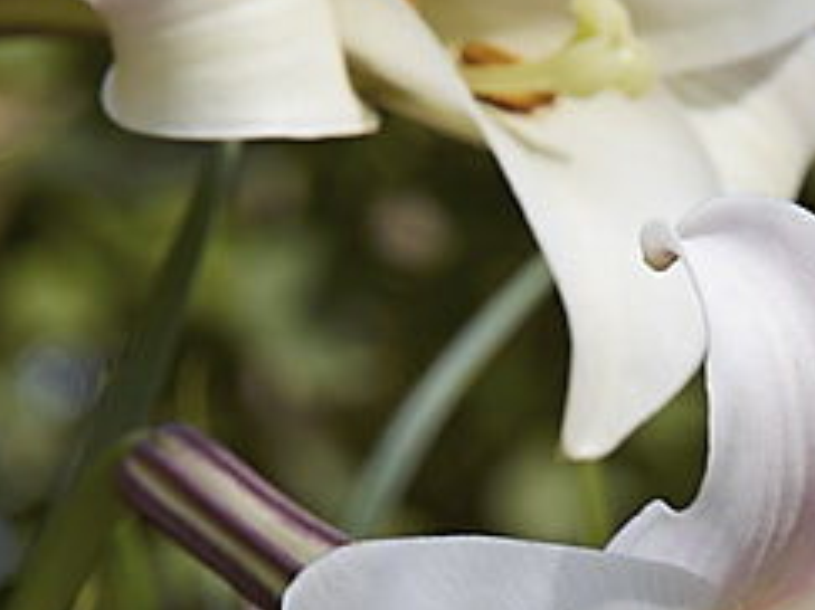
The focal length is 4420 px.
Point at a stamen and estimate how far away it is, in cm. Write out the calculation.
Position in the image: (568, 62)
Edges: (467, 82), (642, 45)
Apparent span = √((642 − 467)² + (82 − 45)²) = 179 px
Physical span ≈ 2.1 cm
Depth = focal length × physical span ÷ apparent span = 4420 × 2.1 ÷ 179 = 51.9 cm
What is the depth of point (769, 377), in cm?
41.5
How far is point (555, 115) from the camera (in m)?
0.53
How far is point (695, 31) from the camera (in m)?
0.55
